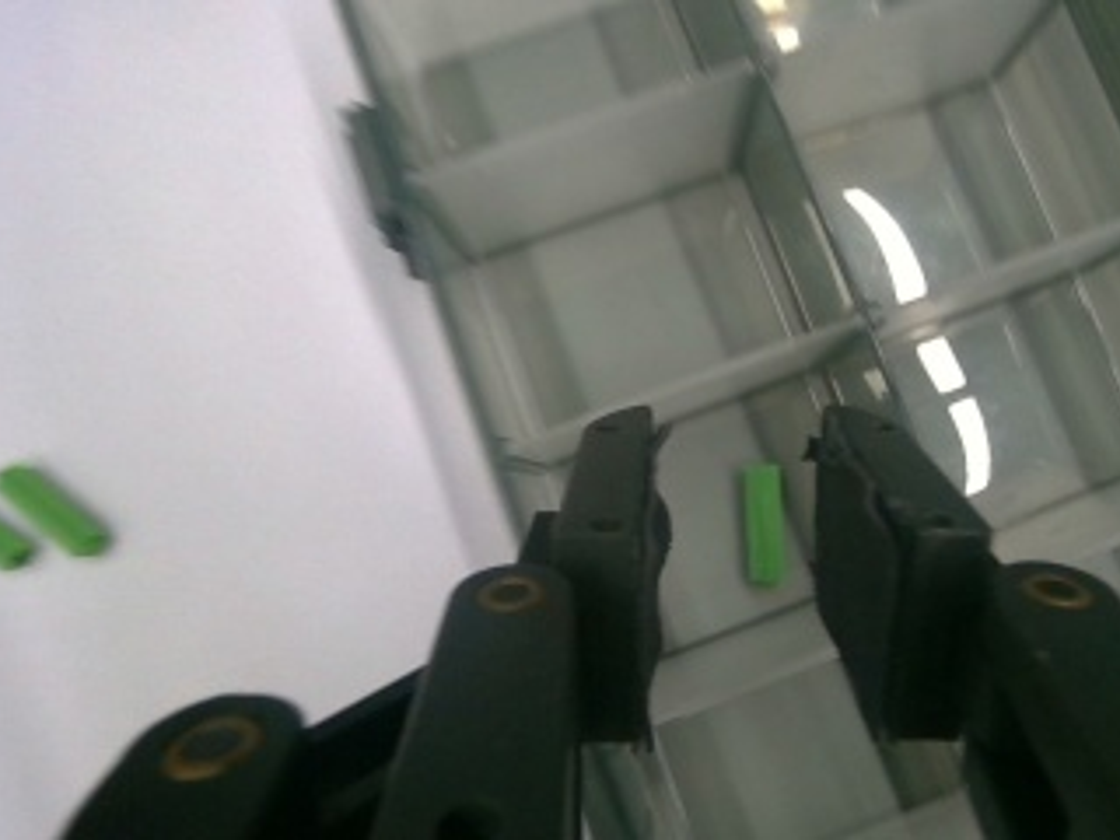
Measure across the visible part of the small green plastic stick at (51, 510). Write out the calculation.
True size: about 2.5 cm
Edge pixels: (5, 470), (98, 551)
Size in pixels = sqrt((98 - 5)^2 + (551 - 470)^2) = 123 px
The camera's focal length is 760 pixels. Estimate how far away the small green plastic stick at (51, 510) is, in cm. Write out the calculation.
Distance from the camera = focal length * true size / size in pixels = 760 * 2.5 / 123 = 15.4 cm
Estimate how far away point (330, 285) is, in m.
0.17
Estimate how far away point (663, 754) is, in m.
0.16
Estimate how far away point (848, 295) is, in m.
0.13
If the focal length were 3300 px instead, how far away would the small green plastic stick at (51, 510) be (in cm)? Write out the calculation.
Distance from the camera = focal length * true size / size in pixels = 3300 * 2.5 / 123 = 67.1 cm
